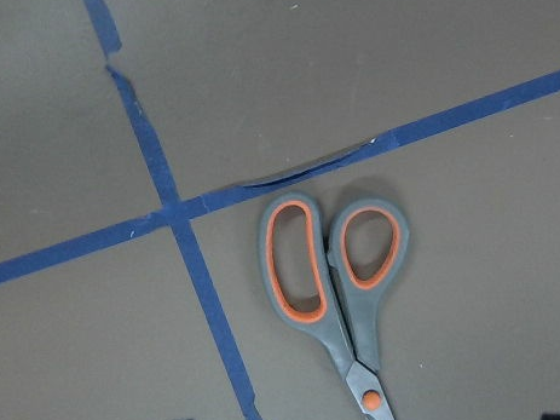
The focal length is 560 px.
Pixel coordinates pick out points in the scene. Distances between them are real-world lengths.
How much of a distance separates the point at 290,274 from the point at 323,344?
0.040 meters

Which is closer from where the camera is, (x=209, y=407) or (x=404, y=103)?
(x=404, y=103)

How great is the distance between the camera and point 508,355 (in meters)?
0.295

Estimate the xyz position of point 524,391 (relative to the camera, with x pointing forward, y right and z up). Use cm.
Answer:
(29.7, 13.4, -10.0)

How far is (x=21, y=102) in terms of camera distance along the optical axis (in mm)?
282

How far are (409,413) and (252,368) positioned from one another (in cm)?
8.9

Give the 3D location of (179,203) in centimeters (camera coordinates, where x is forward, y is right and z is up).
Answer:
(28.7, -5.0, 0.3)

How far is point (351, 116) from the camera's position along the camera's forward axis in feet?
0.922

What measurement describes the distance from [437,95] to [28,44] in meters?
0.199

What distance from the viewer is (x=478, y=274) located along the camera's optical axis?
0.290m

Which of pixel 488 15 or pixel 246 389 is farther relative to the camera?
pixel 246 389

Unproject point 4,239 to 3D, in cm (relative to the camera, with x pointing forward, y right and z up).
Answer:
(29.0, -13.7, -1.5)

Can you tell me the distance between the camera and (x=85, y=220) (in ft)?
0.947

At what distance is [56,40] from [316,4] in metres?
0.126

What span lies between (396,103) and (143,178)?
0.132 meters

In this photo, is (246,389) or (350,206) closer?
(350,206)

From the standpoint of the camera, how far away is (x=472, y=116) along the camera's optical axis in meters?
0.280

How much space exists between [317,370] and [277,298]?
0.047 m

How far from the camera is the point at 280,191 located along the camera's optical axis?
0.286 meters

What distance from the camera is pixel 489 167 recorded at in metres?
0.283

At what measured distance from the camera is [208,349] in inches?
11.67
